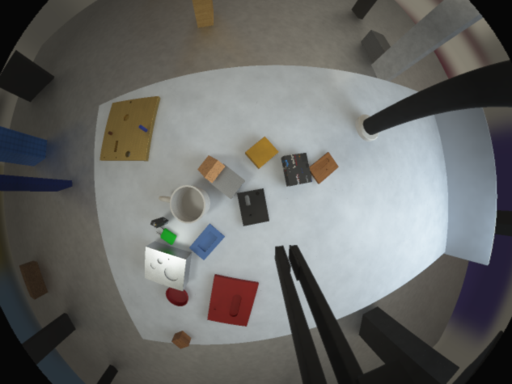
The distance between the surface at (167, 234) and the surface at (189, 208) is 9.1 centimeters.
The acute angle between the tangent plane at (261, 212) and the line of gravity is 90°.
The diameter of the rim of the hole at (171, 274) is 4.0 centimeters.
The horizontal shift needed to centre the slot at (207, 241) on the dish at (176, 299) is 20.2 centimeters.
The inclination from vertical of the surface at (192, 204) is 90°.
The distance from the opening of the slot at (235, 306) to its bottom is 0.8 centimeters.
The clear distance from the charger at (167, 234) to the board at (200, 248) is 4.3 centimeters.
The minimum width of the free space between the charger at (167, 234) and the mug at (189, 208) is 6.2 centimeters.
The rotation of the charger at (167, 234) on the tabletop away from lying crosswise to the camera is 30°.
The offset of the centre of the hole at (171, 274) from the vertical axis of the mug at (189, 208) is 18.8 centimeters.
